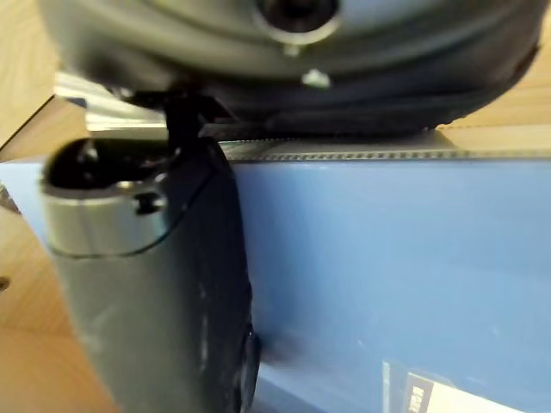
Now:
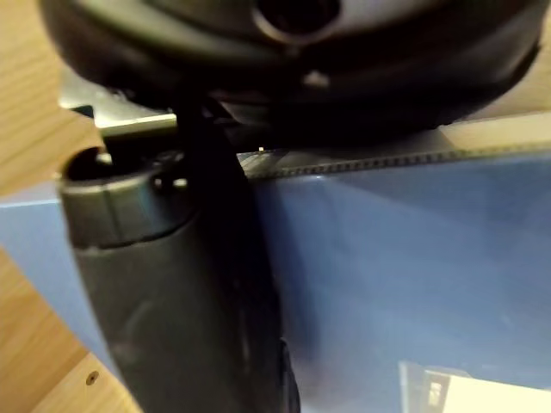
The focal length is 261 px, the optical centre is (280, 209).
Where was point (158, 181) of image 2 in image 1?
on the gripper
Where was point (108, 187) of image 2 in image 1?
moved
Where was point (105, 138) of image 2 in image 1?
on the gripper
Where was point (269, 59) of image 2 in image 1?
on the gripper
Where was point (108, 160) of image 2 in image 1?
on the gripper
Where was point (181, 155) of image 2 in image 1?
on the gripper
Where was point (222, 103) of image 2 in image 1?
on the gripper
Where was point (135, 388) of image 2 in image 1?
on the gripper
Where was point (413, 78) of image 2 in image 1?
on the gripper
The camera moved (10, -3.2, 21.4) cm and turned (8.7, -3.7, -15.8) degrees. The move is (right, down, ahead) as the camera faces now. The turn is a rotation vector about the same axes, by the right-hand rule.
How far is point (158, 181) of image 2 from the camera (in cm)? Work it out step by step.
In image 1: it moves with the camera, so can't triangulate
Depth by eye ≈ 4.7 cm
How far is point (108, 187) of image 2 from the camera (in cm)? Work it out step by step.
In image 1: it moved, so can't triangulate
Depth by eye ≈ 4.5 cm
